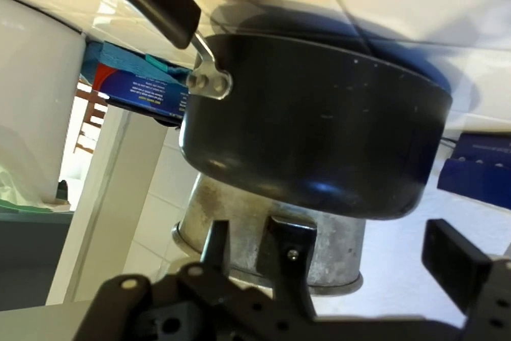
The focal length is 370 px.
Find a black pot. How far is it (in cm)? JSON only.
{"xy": [316, 133], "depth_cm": 20.1}
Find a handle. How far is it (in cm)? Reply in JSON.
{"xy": [172, 14], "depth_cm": 19.5}
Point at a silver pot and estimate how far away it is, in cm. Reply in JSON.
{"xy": [219, 202], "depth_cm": 24.5}
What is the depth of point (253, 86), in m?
0.207
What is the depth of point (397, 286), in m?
0.422
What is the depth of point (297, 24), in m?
0.224
